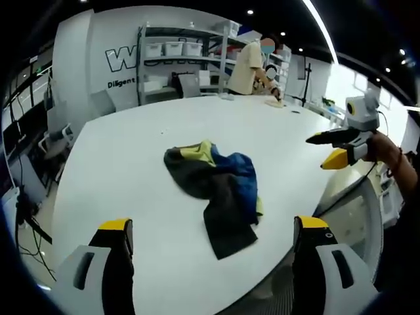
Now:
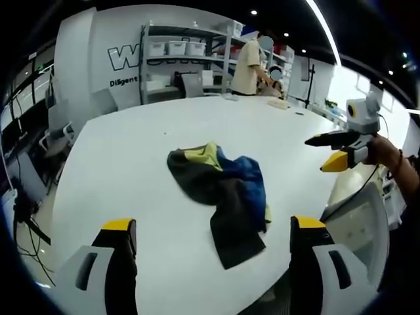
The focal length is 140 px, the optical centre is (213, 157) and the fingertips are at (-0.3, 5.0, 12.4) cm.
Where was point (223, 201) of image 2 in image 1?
[215, 194]
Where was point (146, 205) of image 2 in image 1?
[143, 203]
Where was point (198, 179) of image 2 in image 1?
[193, 175]
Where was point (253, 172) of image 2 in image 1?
[246, 168]
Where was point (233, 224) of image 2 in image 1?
[225, 217]
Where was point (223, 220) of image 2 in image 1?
[216, 213]
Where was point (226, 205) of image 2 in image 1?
[218, 199]
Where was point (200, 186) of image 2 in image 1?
[194, 181]
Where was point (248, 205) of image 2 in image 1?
[239, 199]
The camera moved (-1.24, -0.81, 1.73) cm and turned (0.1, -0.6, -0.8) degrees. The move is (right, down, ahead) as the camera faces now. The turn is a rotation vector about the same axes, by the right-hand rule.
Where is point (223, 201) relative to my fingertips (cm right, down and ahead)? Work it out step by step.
Same point in image 1: (215, 194)
Lens distortion: small
Without the rotation = (215, 194) rotated by (-0.1, 0.6, 0.8) degrees = (216, 194)
Parallax in x = 216 - 223 = -7 px, too small to triangulate
Depth ~ 26.0 cm
Right of the camera ~ 2.0 cm
Down from the camera ~ 8.5 cm
Offset = (right, down, depth) - fingertips = (2.0, 8.5, 26.0) - (-0.3, 5.0, 12.4) = (2.3, 3.5, 13.6) cm
Between the fingers? no
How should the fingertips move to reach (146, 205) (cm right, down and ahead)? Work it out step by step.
Same point in image 1: (143, 203)
Lens distortion: too large to triangulate
Depth ~ 27.3 cm
Right of the camera ~ -15.0 cm
Down from the camera ~ 10.6 cm
Offset = (right, down, depth) - fingertips = (-15.0, 10.6, 27.3) - (-0.3, 5.0, 12.4) = (-14.7, 5.6, 14.9) cm
Between the fingers? no
